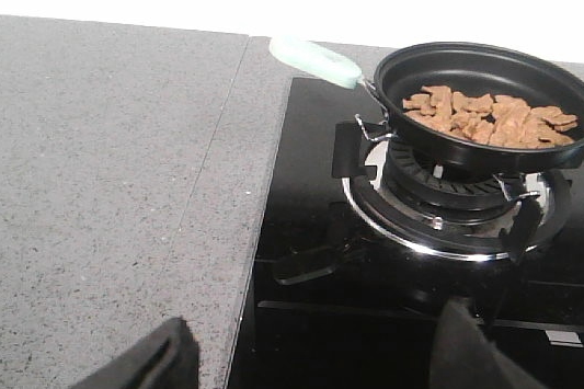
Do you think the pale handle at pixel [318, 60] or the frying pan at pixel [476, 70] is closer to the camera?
the pale handle

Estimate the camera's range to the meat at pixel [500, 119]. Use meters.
0.39 m

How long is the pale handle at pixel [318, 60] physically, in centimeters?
6 cm

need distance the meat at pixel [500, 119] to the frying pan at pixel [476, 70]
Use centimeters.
9 cm

